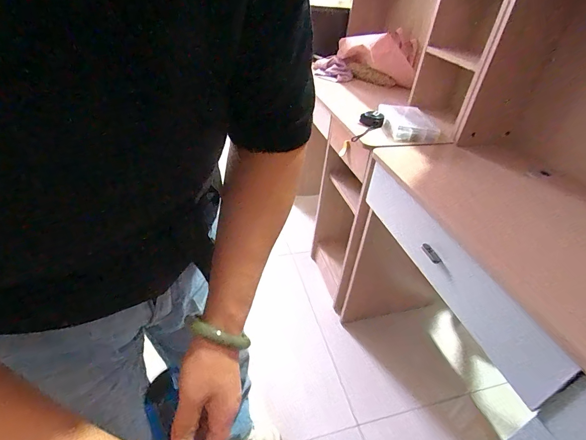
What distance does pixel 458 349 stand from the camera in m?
1.379

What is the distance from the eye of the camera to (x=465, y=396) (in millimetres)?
1252

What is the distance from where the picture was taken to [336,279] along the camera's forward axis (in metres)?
1.517

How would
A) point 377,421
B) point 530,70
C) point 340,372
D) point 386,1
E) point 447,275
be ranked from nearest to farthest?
point 447,275
point 530,70
point 377,421
point 340,372
point 386,1

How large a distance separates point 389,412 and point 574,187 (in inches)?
34.59

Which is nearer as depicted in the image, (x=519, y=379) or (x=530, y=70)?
(x=519, y=379)

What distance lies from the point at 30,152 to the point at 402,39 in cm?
145.1

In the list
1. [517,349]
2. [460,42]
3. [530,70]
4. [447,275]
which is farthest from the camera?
[460,42]

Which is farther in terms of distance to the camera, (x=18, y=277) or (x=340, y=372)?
(x=340, y=372)

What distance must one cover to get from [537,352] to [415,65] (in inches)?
42.44

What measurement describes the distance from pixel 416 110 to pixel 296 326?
0.932 metres

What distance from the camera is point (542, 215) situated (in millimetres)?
768

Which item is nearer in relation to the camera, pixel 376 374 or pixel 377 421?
pixel 377 421

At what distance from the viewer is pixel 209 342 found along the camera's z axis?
1.016ft

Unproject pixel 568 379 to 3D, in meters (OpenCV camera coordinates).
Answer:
(0.408, 0.235, 0.492)

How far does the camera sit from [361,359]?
129.2 centimetres

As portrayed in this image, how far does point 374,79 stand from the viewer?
141.9 cm

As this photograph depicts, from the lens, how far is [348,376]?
123.2 cm

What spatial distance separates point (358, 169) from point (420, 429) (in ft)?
2.828

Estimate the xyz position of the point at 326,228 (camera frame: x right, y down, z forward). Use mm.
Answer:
(154, 40, 1543)

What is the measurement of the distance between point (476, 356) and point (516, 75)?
40.44 inches

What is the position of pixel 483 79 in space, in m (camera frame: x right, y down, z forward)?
(0.512, -0.377, 0.902)

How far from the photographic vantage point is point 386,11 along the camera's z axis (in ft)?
4.840
